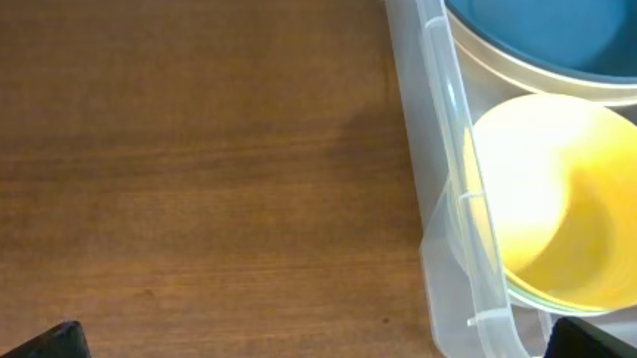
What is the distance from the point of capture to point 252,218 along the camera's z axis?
1.011 feet

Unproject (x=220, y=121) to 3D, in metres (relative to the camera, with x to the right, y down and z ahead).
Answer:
(-0.069, -0.040, 0.336)

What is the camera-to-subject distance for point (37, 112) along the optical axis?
13.20 inches

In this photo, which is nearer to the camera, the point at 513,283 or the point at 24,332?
the point at 513,283

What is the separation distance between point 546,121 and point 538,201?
0.176 feet

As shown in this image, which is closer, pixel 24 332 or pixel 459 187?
pixel 459 187

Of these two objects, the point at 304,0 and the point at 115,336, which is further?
the point at 304,0

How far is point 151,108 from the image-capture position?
1.113 ft

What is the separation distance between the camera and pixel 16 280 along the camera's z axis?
0.288 metres

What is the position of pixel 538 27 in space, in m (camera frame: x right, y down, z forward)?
(0.162, -0.112, 0.348)

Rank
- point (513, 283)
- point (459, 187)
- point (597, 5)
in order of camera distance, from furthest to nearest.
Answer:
point (597, 5)
point (513, 283)
point (459, 187)

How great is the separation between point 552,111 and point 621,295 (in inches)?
4.13

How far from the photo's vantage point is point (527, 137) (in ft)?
0.934

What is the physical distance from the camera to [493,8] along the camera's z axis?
1.153 ft

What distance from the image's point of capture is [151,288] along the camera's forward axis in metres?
0.289

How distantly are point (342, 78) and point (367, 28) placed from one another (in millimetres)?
53

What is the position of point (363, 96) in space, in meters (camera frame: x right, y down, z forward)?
(0.033, -0.060, 0.349)

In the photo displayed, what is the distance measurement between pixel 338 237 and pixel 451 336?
8.9cm

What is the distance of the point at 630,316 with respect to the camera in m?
0.289

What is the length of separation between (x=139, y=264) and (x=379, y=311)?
0.488ft

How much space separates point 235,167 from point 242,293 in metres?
0.085

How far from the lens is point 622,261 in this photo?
268mm

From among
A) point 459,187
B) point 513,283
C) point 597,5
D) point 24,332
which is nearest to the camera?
point 459,187
